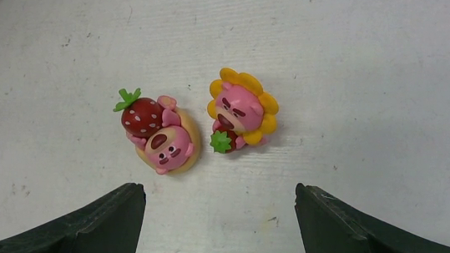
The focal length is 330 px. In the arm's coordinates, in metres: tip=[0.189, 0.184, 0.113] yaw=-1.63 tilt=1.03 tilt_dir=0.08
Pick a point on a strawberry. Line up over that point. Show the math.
Strawberry: pixel (142, 112)
Going straight down, the gripper lands at: (250, 181)
Error right in the image ~ -0.071 m
Error up in the image ~ 0.049 m
Image right, in the arm's axes = (cos(yaw), sin(yaw)) = (cos(-1.63), sin(-1.63)) = (-0.059, -0.998)
Image up, in the arm's axes = (-sin(yaw), cos(yaw)) = (0.998, -0.059)
Move = error right * image right + error up * image up = -0.071 * (-0.059, -0.998) + 0.049 * (0.998, -0.059) = (0.053, 0.068) m
Goal = tip + move = (0.189, 0.184) + (0.053, 0.068) = (0.242, 0.252) m
Distance to move = sqrt(0.053**2 + 0.068**2) = 0.086 m
Lined up already (within 0.02 m)? 0.086 >= 0.02, so no
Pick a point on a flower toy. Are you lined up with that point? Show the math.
Flower toy: pixel (244, 110)
Going straight down, the gripper lands at: (250, 181)
Error right in the image ~ 0.003 m
Error up in the image ~ 0.046 m
Image right, in the arm's axes = (cos(yaw), sin(yaw)) = (cos(-1.63), sin(-1.63)) = (-0.059, -0.998)
Image up, in the arm's axes = (-sin(yaw), cos(yaw)) = (0.998, -0.059)
Move = error right * image right + error up * image up = 0.003 * (-0.059, -0.998) + 0.046 * (0.998, -0.059) = (0.046, -0.006) m
Goal = tip + move = (0.189, 0.184) + (0.046, -0.006) = (0.235, 0.178) m
Distance to move = sqrt(0.046**2 + (-0.006)**2) = 0.046 m
Lined up (within 0.02 m)? 0.046 >= 0.02, so no
